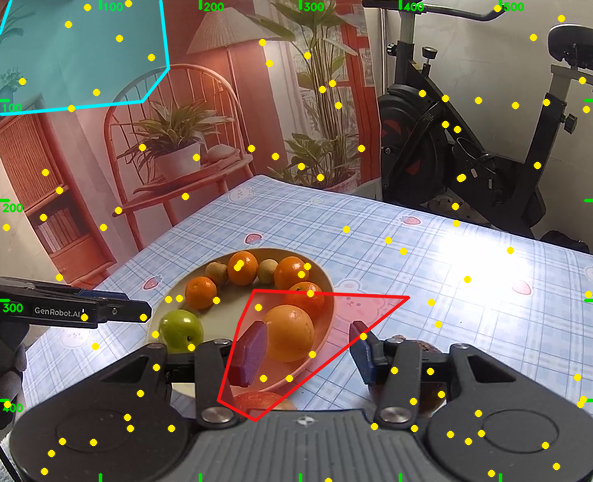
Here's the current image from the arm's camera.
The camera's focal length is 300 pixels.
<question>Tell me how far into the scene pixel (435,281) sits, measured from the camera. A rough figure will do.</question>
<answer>30 cm</answer>
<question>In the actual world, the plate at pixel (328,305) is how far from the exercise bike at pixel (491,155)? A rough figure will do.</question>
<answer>64 cm</answer>
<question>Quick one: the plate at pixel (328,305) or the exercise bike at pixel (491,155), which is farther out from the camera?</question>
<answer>the exercise bike</answer>
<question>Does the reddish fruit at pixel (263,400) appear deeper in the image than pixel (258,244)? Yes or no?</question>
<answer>no</answer>
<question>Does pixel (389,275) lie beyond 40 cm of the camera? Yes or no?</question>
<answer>no</answer>
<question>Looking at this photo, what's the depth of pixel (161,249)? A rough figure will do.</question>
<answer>46 cm</answer>
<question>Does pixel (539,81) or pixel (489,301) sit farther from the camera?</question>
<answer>pixel (539,81)</answer>
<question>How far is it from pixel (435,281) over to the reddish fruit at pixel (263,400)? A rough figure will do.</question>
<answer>22 cm</answer>
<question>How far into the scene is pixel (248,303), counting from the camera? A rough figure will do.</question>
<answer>32 cm</answer>
